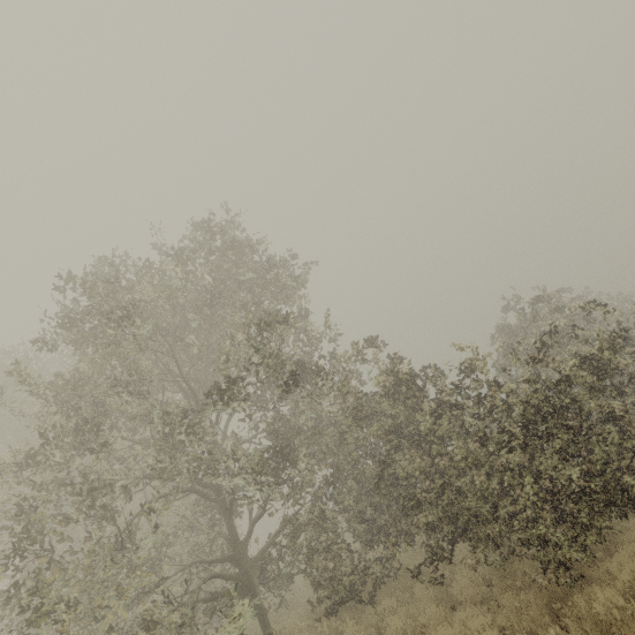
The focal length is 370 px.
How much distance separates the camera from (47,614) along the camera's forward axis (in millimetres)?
6566

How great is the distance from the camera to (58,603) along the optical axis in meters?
6.09

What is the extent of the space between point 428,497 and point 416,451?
1103mm

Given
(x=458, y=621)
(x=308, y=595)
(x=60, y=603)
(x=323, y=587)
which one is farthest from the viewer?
(x=308, y=595)

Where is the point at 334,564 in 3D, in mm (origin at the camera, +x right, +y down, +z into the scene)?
(454, 6667, 10031)

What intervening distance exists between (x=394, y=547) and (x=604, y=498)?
16.1ft

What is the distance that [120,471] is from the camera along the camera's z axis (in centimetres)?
951

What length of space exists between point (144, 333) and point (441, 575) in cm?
831

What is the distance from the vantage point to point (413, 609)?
900 centimetres

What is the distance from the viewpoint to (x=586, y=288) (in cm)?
2559

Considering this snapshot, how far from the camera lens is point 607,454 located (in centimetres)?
625

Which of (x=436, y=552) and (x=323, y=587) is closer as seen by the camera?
(x=436, y=552)

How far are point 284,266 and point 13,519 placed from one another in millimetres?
9543

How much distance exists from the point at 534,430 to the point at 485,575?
13.9 ft

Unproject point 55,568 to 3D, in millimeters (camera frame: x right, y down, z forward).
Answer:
(-4980, 4775, 6954)

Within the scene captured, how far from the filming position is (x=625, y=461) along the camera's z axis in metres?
6.52

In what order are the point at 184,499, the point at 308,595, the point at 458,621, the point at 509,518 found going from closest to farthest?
the point at 458,621 → the point at 509,518 → the point at 184,499 → the point at 308,595

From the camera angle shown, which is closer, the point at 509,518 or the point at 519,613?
the point at 519,613

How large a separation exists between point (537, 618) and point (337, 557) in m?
5.34

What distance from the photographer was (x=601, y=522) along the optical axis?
250 inches

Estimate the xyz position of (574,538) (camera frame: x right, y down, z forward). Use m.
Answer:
(4.28, 3.69, 6.27)

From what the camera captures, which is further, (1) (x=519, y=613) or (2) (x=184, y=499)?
(2) (x=184, y=499)

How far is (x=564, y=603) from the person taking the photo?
5972 millimetres
